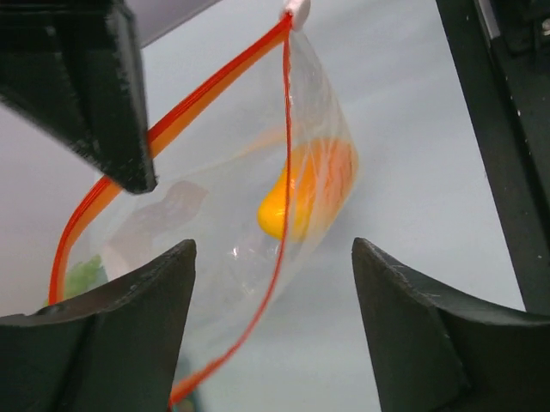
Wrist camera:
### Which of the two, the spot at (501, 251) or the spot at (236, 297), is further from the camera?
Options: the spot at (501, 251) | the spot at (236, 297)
the spot at (236, 297)

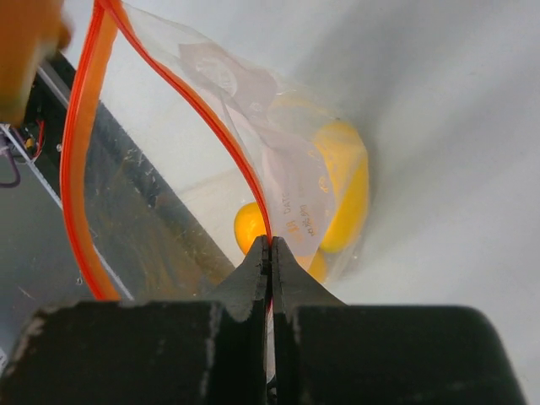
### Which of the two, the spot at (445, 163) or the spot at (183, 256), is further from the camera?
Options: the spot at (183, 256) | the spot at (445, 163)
the spot at (183, 256)

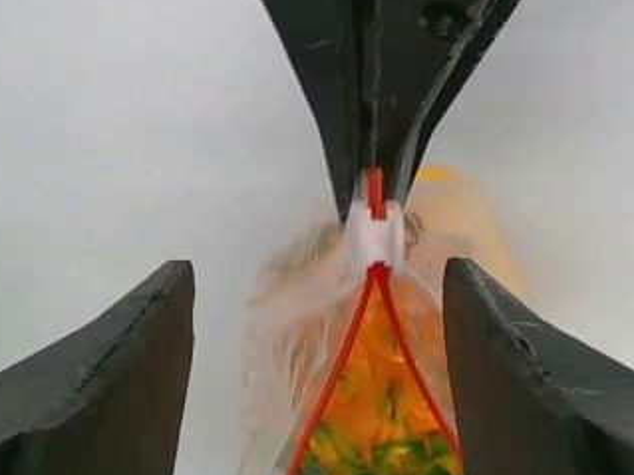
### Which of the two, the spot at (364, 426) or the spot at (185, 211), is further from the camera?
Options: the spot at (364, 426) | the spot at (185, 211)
the spot at (185, 211)

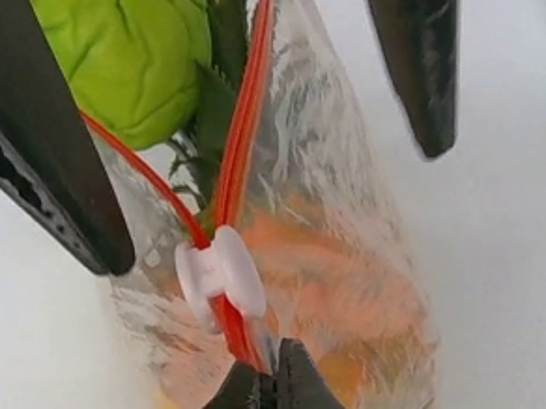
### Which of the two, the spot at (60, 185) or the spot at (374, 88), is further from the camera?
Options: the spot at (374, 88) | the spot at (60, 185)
the spot at (374, 88)

